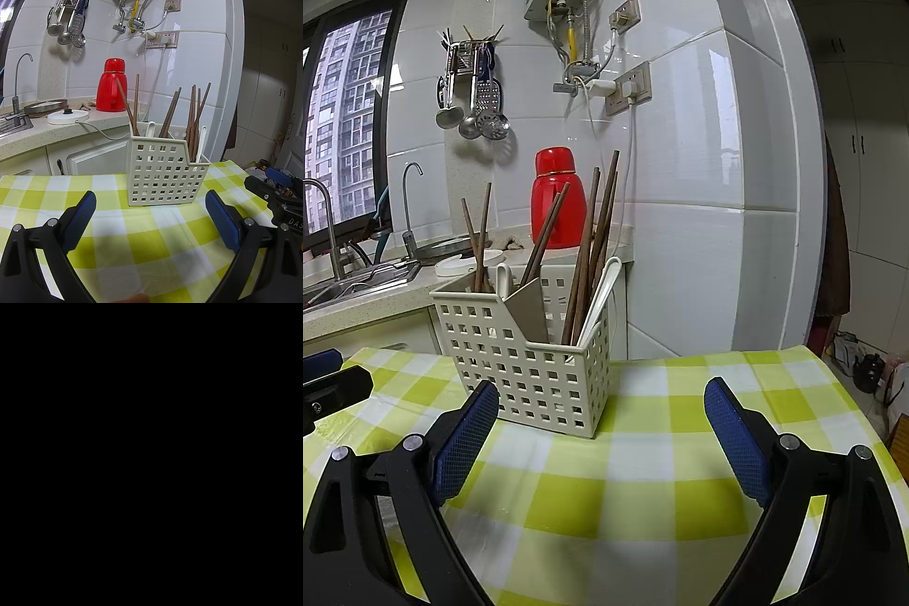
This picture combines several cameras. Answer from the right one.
The camera is separated from the point at <558, 178> by 59 cm.
Comparing how far the point at <528, 432> and the point at <801, 249> are from the camera, the farther is the point at <801, 249>.
The estimated distance from the point at <619, 327> to the white spoon at <603, 294> is 48 cm.
The vector from the caddy at <531, 359> to the point at <690, 237> has a length of 36 cm.
The caddy at <531, 359> is at a depth of 22 cm.
Between the white spoon at <603, 294> and the point at <690, 237>, the one that comes first in depth is the white spoon at <603, 294>.
Between the point at <661, 439> and the point at <574, 122>, the one more in the foreground is the point at <661, 439>.
The depth at the point at <619, 327> is 72 cm.
